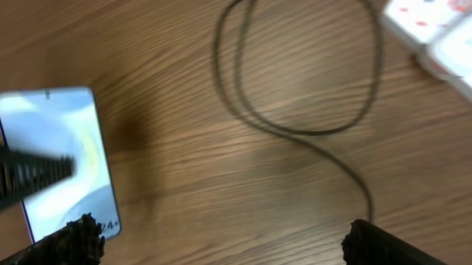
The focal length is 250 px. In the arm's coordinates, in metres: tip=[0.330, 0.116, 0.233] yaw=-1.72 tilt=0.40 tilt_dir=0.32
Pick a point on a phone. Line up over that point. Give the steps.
Phone: at (47, 119)
Spot straight below the gripper: (263, 152)
Offset right in the image ≈ -0.183 m
Offset up in the image ≈ 0.041 m
Image right, in the arm's axes = (cos(yaw), sin(yaw)) = (cos(-1.72), sin(-1.72)) = (-0.149, -0.989)
Image up, in the arm's axes = (-sin(yaw), cos(yaw)) = (0.989, -0.149)
Move = offset right × image right + offset up × image up = -0.183 × (-0.149, -0.989) + 0.041 × (0.989, -0.149) = (0.068, 0.175) m
Goal = tip + move = (0.330, 0.116) + (0.068, 0.175) = (0.398, 0.291) m
Length of the move = √(0.068² + 0.175²) = 0.188 m
Lined up before moving (within 0.02 m)? 0.188 ≥ 0.02, so no
